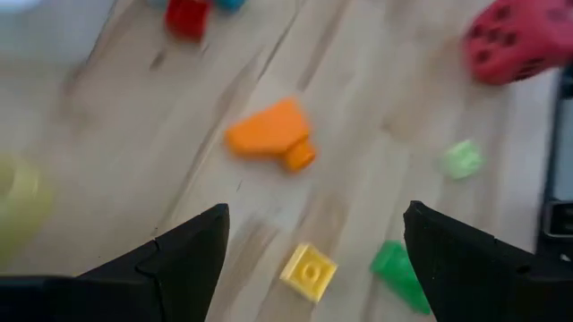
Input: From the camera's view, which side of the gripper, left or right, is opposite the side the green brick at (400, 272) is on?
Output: Left.
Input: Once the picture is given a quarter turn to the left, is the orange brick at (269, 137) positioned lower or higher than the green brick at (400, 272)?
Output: Lower.
